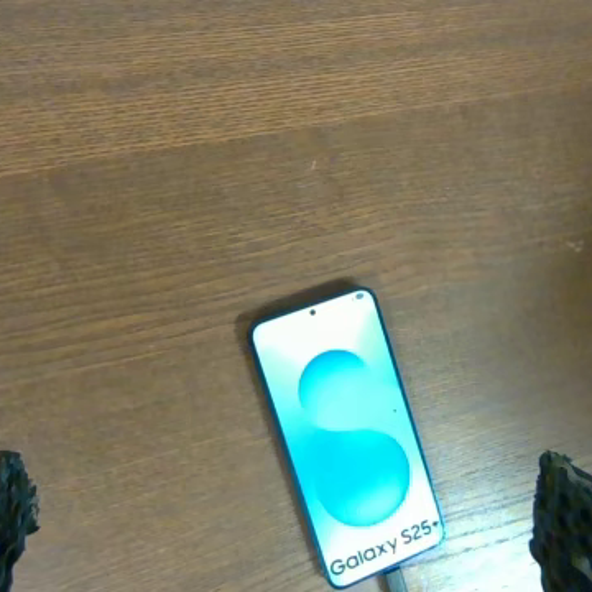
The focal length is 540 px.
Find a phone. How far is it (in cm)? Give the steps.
Pixel: (326, 362)
Opposite edges: (290, 457), (412, 417)
Apparent size = sqrt((412 - 290)^2 + (457 - 417)^2) = 128 px
True size: about 7.3 cm
Distance from the camera = focal length * true size / apparent size = 540 * 7.3 / 128 = 30.8 cm
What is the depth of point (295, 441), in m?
0.291
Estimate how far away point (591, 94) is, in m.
0.352
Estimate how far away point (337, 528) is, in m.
0.295
